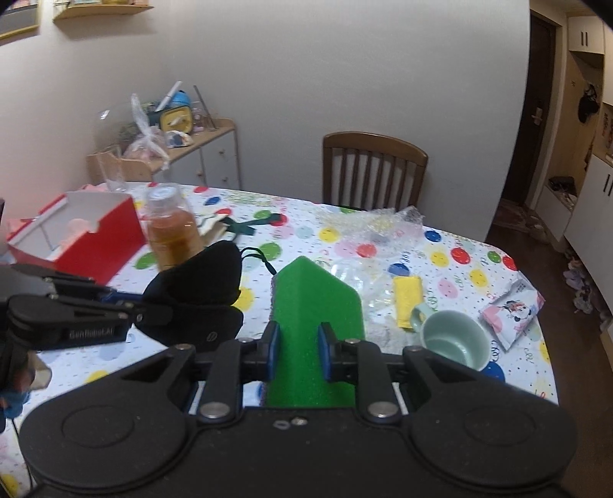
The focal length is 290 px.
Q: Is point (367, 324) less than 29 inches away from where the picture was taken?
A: Yes
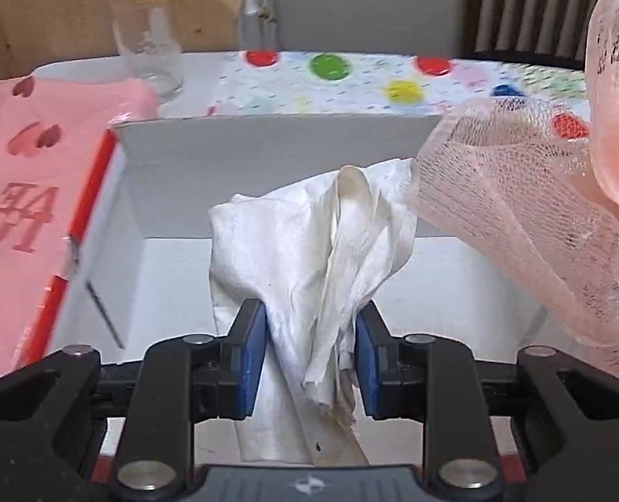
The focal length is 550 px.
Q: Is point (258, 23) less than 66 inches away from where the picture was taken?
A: Yes
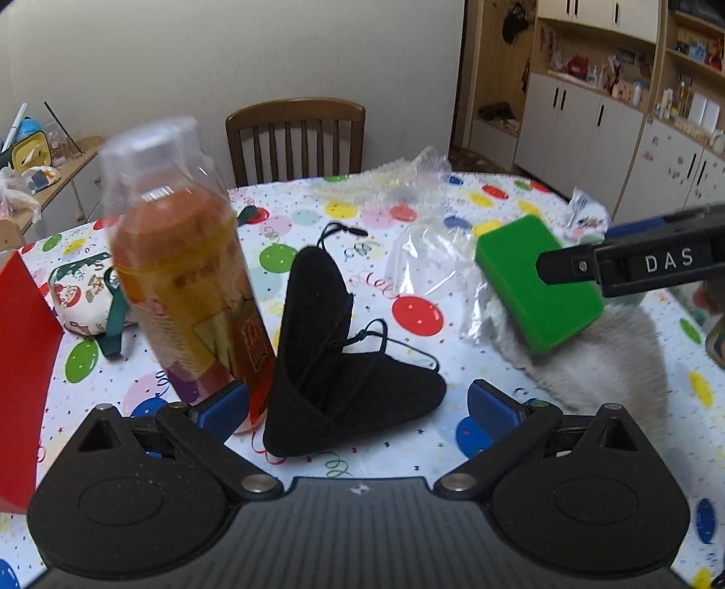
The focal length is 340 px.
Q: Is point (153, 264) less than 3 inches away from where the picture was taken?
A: No
